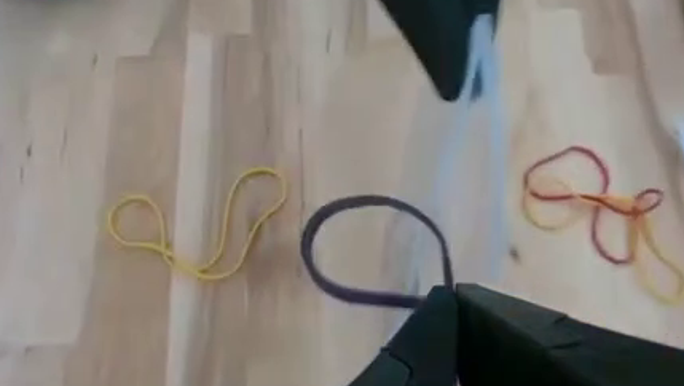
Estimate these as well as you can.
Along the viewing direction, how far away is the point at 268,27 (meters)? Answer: ~0.395 m
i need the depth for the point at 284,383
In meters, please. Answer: ~0.297 m
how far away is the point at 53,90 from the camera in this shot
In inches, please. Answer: ~14.3 in
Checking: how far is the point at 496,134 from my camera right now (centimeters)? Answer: ~37.0 cm
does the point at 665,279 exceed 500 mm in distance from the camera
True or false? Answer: False
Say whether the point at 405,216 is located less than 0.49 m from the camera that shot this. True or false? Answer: True
